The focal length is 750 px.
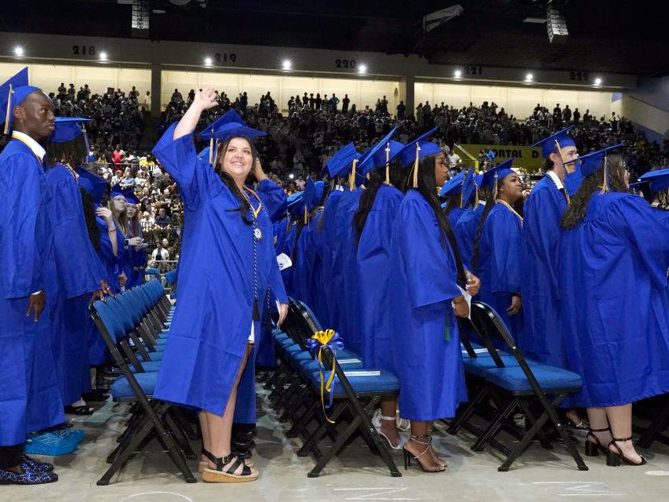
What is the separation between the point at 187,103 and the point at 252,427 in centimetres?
2539

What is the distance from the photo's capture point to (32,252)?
364 cm

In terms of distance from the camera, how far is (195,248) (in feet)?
12.1

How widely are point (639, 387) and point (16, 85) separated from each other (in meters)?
3.74

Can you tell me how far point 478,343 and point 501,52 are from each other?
24778 millimetres

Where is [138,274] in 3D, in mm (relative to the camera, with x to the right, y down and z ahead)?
(-2133, 252, 8126)

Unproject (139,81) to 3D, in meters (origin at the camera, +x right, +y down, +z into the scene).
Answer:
(-8.07, -7.01, 30.98)

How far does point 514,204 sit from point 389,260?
2111 mm

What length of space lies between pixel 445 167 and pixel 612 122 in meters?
28.8

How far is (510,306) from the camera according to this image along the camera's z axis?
17.6 ft

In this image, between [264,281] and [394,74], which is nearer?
[264,281]

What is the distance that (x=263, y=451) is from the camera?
438 centimetres

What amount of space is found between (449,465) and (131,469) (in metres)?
1.70

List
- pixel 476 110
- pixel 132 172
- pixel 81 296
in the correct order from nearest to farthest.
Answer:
1. pixel 81 296
2. pixel 132 172
3. pixel 476 110

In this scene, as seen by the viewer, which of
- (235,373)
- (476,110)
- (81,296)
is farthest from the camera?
(476,110)

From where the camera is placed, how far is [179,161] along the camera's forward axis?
3.59 metres

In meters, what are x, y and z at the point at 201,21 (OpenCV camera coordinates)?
(-4.62, -8.00, 26.08)

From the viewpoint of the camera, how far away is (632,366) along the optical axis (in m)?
4.10

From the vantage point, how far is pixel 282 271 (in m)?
7.92

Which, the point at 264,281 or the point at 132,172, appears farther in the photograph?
the point at 132,172

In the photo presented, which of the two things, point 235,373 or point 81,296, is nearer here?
point 235,373

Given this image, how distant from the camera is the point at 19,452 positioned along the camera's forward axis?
3.69 meters

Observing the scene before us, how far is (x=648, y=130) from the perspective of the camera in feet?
105
